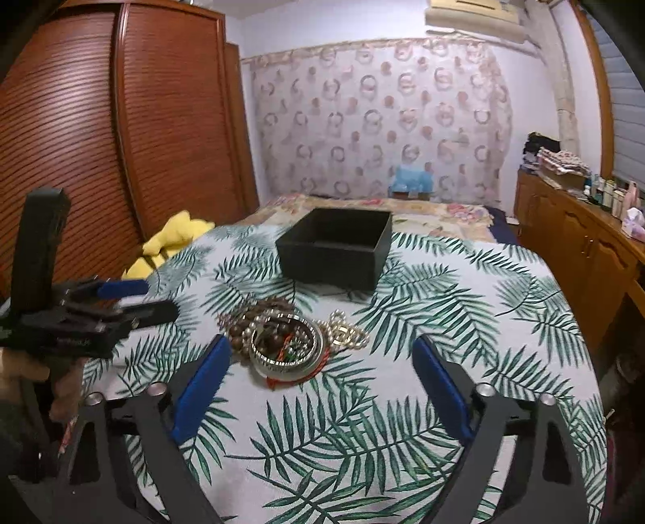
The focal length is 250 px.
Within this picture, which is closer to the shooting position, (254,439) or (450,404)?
(450,404)

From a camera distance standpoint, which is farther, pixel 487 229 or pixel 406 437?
pixel 487 229

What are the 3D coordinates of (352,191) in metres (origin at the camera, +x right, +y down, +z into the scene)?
(0.288, -0.733, 2.167)

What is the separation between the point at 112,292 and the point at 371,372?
0.259 metres

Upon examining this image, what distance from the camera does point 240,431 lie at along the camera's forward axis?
0.533ft

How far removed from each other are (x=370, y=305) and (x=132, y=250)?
1.015 meters

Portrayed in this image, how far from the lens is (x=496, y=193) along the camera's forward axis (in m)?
1.665

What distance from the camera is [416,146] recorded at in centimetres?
178.5

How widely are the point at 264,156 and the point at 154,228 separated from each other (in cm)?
167.1

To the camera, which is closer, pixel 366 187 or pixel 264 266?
pixel 264 266

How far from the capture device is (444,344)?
0.212 meters

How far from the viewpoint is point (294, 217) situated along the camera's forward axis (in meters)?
1.371

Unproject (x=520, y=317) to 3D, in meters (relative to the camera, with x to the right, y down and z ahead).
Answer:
(0.229, 0.052, 0.214)

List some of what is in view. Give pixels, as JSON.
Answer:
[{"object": "wooden wardrobe", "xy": [101, 141]}]

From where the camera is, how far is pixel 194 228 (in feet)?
2.475

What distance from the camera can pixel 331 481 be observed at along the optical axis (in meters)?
0.125

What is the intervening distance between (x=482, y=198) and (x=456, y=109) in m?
0.797

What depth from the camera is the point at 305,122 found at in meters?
1.946
